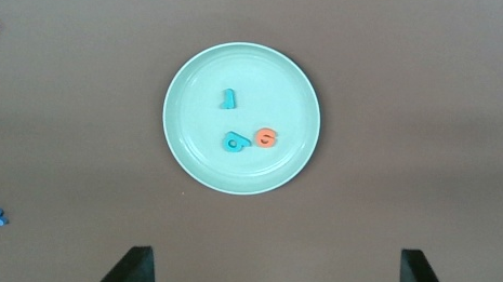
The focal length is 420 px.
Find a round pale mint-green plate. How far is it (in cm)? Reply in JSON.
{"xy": [276, 98], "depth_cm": 54.6}
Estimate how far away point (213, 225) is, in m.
0.587
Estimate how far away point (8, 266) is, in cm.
59.6
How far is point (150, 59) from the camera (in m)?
0.539
